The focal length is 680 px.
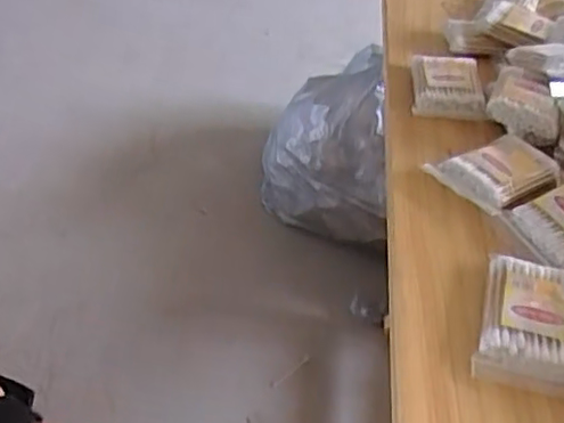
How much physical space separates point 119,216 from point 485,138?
0.852 metres

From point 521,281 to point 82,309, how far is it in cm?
86.0

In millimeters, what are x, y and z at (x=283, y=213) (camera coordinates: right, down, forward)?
(1, 2, 1237)

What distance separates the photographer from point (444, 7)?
0.795 m

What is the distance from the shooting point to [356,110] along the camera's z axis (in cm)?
112.8

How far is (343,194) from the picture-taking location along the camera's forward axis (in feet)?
3.697

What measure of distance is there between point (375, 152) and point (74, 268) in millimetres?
555

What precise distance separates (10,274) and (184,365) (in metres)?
0.359

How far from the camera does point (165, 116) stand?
57.78 inches

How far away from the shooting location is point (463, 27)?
68.9cm

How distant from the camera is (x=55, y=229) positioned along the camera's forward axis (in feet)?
3.993

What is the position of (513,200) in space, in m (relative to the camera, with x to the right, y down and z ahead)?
(0.163, -0.009, 0.499)

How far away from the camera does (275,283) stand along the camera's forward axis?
1.168m

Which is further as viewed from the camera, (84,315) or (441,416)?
(84,315)

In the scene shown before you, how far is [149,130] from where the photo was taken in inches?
58.20

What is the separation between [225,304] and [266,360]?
5.29 inches

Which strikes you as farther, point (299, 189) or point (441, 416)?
point (299, 189)

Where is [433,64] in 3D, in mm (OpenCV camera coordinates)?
(140, -137, 630)

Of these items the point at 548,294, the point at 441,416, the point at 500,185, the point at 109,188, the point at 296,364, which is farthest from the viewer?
the point at 109,188

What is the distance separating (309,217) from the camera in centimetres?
119.9

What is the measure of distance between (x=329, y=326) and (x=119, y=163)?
54.1 centimetres

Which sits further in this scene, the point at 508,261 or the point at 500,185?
the point at 500,185

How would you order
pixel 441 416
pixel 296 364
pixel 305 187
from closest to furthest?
1. pixel 441 416
2. pixel 296 364
3. pixel 305 187
